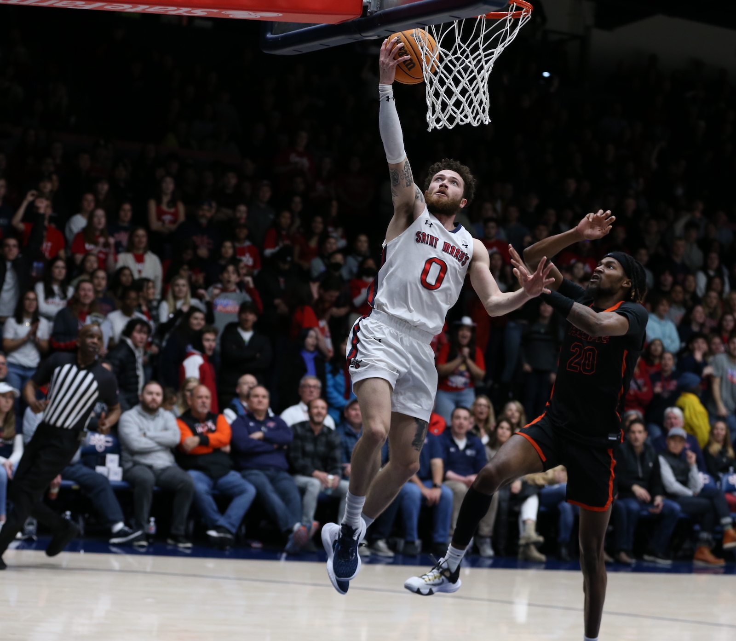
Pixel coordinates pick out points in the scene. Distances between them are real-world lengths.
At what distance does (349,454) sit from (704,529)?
478cm

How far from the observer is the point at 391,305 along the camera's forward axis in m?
5.73

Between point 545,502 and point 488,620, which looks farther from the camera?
point 545,502

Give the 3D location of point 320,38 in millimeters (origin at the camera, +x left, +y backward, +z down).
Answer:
(261, -5375, -1546)

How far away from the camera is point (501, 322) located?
1325cm

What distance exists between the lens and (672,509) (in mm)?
12055

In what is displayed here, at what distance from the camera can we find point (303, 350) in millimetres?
11672

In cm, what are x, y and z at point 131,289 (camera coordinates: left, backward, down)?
(262, -1087, -35)

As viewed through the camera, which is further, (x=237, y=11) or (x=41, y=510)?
(x=41, y=510)

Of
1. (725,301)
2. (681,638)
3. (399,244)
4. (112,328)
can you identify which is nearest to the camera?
(399,244)

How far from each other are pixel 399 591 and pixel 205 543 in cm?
291

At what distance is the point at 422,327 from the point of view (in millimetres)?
5746

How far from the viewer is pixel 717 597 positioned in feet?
32.2

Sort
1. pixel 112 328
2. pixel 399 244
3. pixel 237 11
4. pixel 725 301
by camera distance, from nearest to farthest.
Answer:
pixel 237 11, pixel 399 244, pixel 112 328, pixel 725 301

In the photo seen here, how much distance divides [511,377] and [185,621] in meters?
6.92

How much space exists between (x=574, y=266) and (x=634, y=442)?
2.76 metres

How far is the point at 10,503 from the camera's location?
10.9m

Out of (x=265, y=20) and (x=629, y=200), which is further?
(x=629, y=200)

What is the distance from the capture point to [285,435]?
427 inches

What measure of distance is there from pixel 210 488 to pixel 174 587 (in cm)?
233

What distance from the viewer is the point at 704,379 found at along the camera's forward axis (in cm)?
1374

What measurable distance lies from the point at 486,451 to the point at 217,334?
3.48 metres

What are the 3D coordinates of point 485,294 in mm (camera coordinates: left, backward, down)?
(-699, -5855, -154)
